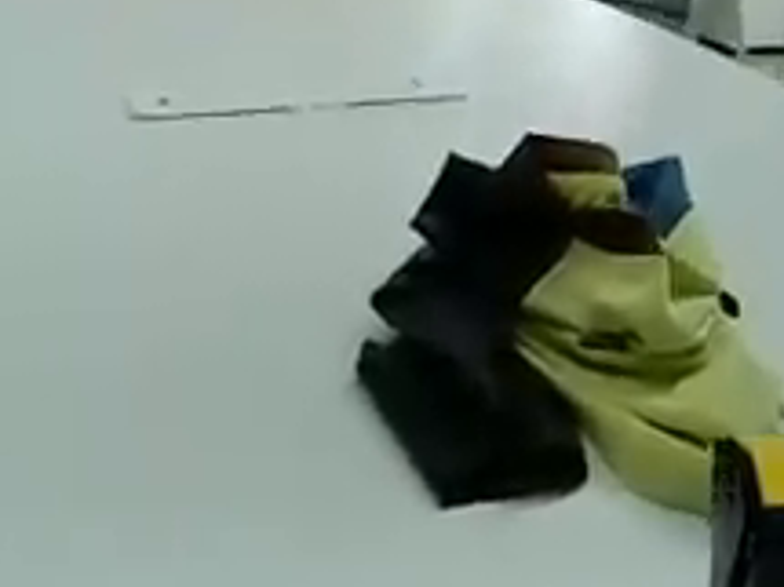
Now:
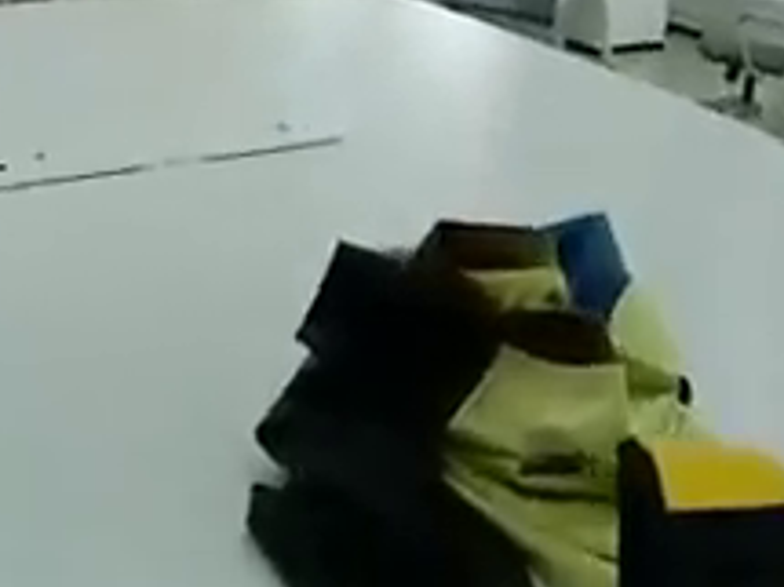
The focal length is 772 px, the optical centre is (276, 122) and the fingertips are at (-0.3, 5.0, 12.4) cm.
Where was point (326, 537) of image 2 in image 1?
[417, 381]
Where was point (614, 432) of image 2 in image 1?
[656, 317]
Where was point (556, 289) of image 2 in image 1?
[617, 192]
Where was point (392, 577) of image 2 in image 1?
[466, 413]
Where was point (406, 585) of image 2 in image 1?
[477, 419]
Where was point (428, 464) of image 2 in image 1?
[503, 334]
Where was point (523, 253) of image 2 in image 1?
[594, 161]
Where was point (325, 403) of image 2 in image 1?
[428, 279]
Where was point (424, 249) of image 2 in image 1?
[515, 157]
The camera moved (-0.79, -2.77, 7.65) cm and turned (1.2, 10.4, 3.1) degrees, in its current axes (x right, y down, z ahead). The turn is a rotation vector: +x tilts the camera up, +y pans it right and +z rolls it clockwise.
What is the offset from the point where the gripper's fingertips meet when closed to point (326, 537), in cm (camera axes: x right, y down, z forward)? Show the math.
Match in image 1: (417, 381)
Lens distortion: too large to triangulate
Depth by eye ≈ 23.4 cm
Right of the camera ≈ 1.7 cm
Down from the camera ≈ 14.1 cm
From the fingertips = (right, down, depth) - fingertips = (1.7, 14.1, 23.4) - (-0.3, 5.0, 12.4) = (2.0, 9.1, 11.0) cm
Between the fingers? no
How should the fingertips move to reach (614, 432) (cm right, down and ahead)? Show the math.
Match in image 1: (656, 317)
Lens distortion: too large to triangulate
Depth by eye ≈ 23.4 cm
Right of the camera ≈ 11.7 cm
Down from the camera ≈ 10.8 cm
From the fingertips = (right, down, depth) - fingertips = (11.7, 10.8, 23.4) - (-0.3, 5.0, 12.4) = (12.0, 5.8, 11.0) cm
Between the fingers? no
